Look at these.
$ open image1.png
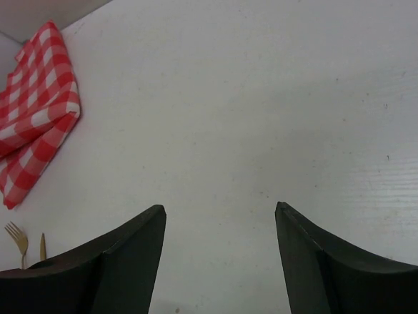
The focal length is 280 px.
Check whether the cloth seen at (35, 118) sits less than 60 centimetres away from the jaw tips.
Yep.
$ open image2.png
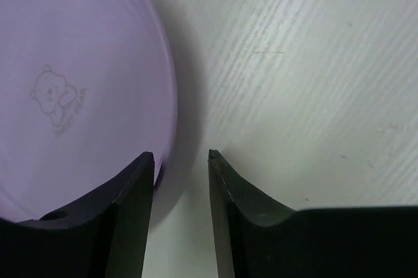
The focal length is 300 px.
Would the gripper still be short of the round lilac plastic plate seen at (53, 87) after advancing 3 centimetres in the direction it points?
Yep.
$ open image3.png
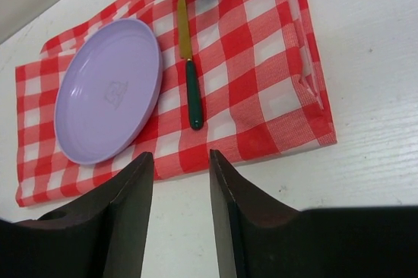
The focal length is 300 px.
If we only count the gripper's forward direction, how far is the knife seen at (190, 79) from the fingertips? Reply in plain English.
Looking down the gripper's axis, the fingertips are behind the knife seen at (190, 79) by 15.7 centimetres.
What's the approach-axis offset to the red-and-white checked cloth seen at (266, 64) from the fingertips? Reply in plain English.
In the gripper's forward direction, the gap from the tips to the red-and-white checked cloth seen at (266, 64) measures 12.4 centimetres.
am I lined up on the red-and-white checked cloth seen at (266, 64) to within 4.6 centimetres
Nope.
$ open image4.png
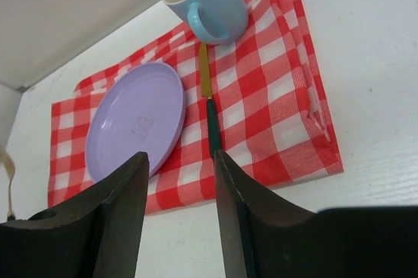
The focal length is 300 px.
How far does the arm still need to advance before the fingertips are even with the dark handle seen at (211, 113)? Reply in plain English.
Moving straight along its axis, the tool tip reaches the level of the dark handle seen at (211, 113) after 15.6 centimetres.
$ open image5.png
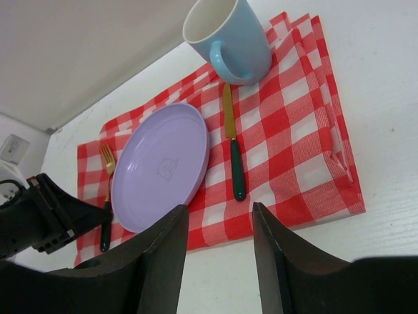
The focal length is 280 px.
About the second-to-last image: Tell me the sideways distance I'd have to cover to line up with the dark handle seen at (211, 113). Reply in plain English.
The left-right offset of the dark handle seen at (211, 113) with respect to the end effector is 2.9 centimetres right.
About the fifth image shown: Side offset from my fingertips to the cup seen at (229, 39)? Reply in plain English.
The arm's lateral step to align the jaws with the cup seen at (229, 39) is 0.5 centimetres right.
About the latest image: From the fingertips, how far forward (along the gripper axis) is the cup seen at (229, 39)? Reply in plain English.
The forward distance from the fingertips along the gripper's axis to the cup seen at (229, 39) is 22.6 centimetres.
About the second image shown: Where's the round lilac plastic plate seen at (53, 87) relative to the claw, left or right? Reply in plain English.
Measured against the claw, the round lilac plastic plate seen at (53, 87) lies left.
